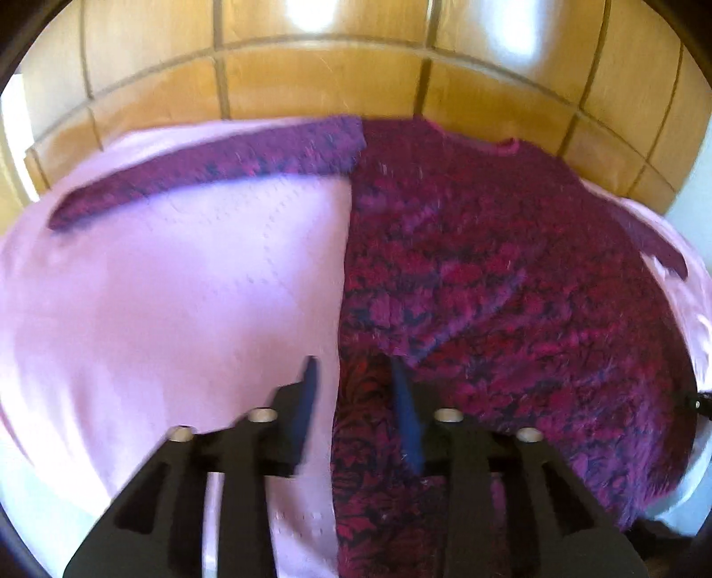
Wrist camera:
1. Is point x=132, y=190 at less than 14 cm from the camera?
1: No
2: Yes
1: No
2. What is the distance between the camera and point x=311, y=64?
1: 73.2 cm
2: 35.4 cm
2: 35.4 cm
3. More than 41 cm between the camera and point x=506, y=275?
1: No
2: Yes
1: No
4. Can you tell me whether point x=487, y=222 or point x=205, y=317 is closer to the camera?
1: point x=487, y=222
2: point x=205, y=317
2: point x=205, y=317
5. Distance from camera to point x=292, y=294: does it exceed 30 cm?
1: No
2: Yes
1: No
